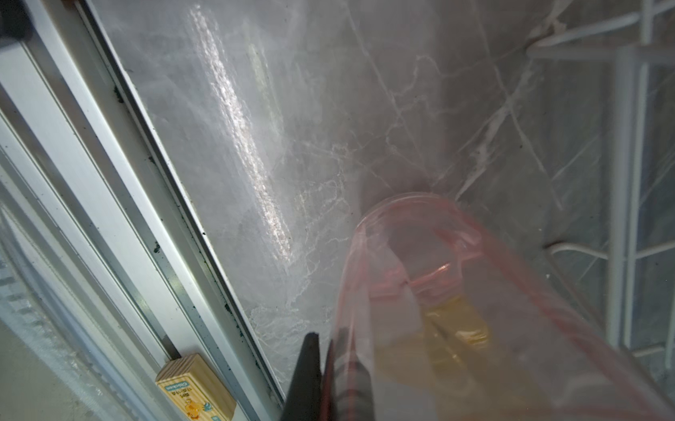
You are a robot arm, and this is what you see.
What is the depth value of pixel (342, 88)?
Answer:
around 5.0 in
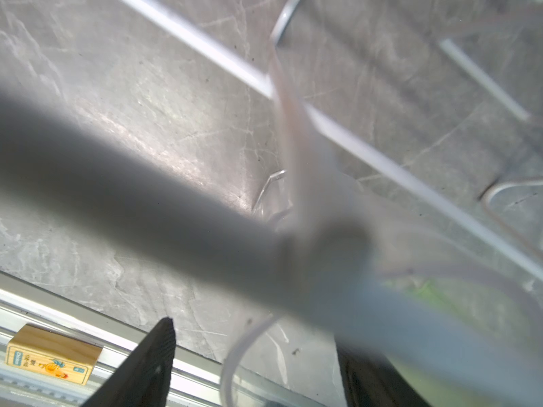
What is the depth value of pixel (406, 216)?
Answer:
around 5.8 in
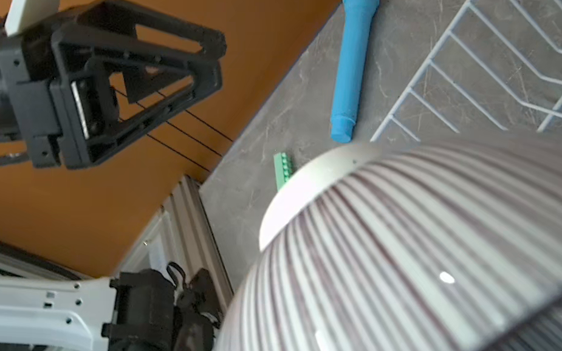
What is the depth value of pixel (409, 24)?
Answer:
around 20.2 in
